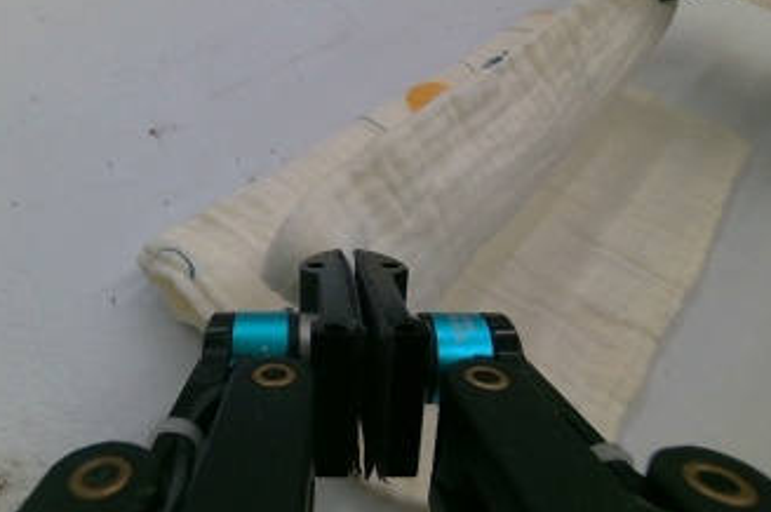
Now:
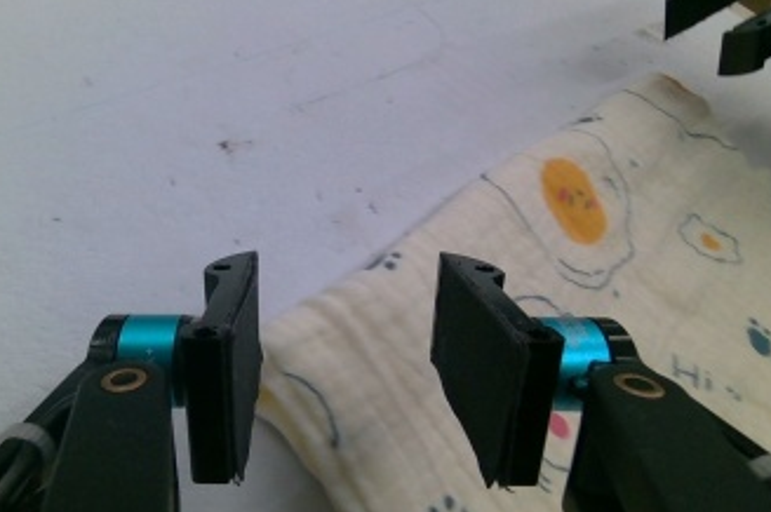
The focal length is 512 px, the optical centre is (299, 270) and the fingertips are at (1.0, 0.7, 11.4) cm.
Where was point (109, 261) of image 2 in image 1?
[59, 229]
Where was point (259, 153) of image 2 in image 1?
[184, 134]
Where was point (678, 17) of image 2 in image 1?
out of view
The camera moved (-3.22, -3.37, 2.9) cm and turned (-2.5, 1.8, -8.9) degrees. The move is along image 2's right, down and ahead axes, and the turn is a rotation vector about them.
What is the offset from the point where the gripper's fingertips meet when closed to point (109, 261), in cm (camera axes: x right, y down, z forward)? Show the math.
Match in image 1: (59, 229)
Lens distortion: small
Corrected for the turn = (59, 229) rotated by (2.5, -1.8, 8.9) degrees = (49, 167)
Shift in y = 167 - 261 = -94 px
Pixels from centre = 167 - 270 = -103 px
Depth = (focal length × move down - pixels from centre × move ahead) / shift = (512 × (-3.37) - (-103) × 2.9) / (-94) = (-1725.44 - (-298.7)) / (-94) = -1426.74 / (-94) = 15.2 cm
Right of the camera = (x - centre x) × depth / focal length = (109 - 299) × 15.2 / 512 = -5.6 cm
Down from the camera = (y - centre y) × depth / focal length = (261 - 270) × 15.2 / 512 = -0.3 cm
From the fingertips = (right, down, depth) - fingertips = (-5.6, -0.3, 15.2) - (1.0, 0.7, 11.4) = (-6.6, -1.0, 3.8) cm
Is that point where the fingertips would close? no
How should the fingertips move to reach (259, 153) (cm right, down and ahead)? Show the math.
Match in image 1: (184, 134)
Lens distortion: small
Corrected for the turn = (184, 134) rotated by (2.5, -1.8, 8.9) degrees = (190, 91)
Shift in x = 190 - 259 = -69 px
Pixels from centre = 190 - 299 = -109 px
Depth = (focal length × move right - pixels from centre × move ahead) / shift = (512 × (-3.22) - (-109) × 2.9) / (-69) = (-1648.64 - (-316.1)) / (-69) = -1332.54 / (-69) = 19.3 cm
Right of the camera = (x - centre x) × depth / focal length = (259 - 299) × 19.3 / 512 = -1.5 cm
Down from the camera = (y - centre y) × depth / focal length = (153 - 270) × 19.3 / 512 = -4.4 cm
From the fingertips = (right, down, depth) - fingertips = (-1.5, -4.4, 19.3) - (1.0, 0.7, 11.4) = (-2.5, -5.1, 7.9) cm
Is that point where the fingertips would close? no
